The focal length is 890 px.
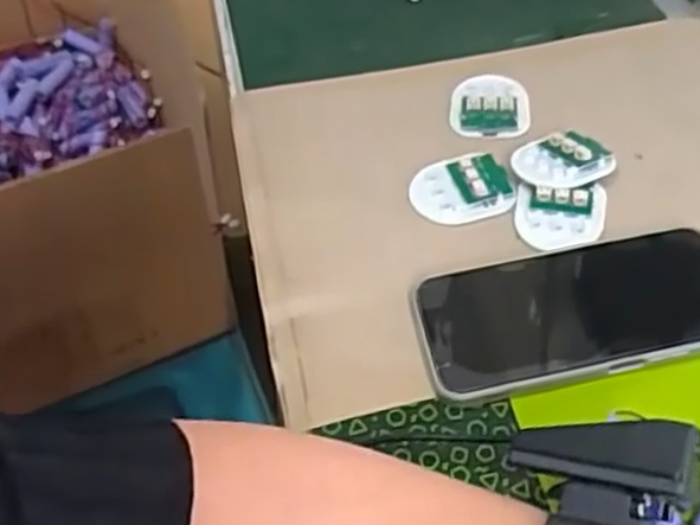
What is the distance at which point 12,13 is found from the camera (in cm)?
89.4

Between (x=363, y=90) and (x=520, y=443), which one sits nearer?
(x=520, y=443)

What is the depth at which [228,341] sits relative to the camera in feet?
2.638

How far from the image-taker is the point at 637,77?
568mm

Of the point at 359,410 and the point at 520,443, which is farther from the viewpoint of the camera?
the point at 359,410

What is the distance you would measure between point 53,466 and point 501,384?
0.636 ft

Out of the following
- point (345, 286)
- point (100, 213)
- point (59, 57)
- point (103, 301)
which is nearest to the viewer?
point (345, 286)

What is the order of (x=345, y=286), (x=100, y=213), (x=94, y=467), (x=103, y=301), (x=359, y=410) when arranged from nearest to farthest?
(x=94, y=467)
(x=359, y=410)
(x=345, y=286)
(x=100, y=213)
(x=103, y=301)

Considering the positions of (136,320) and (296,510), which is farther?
(136,320)

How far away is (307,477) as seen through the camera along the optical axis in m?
0.348

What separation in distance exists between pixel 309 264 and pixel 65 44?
542mm

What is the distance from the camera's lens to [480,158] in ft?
1.699

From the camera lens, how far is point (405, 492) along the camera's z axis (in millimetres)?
335

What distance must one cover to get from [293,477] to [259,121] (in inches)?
10.87

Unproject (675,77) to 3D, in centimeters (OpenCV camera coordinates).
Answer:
(21.5, -12.2, 55.8)

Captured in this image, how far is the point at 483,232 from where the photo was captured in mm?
488

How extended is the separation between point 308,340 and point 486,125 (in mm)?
185

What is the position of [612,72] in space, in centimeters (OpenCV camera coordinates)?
(17.7, -12.7, 57.4)

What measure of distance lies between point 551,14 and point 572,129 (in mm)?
137

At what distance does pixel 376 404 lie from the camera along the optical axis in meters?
0.424

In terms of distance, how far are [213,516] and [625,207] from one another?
0.286 meters

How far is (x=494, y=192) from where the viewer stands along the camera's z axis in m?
0.502

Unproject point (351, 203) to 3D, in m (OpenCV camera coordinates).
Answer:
(0.002, -0.035, 0.514)
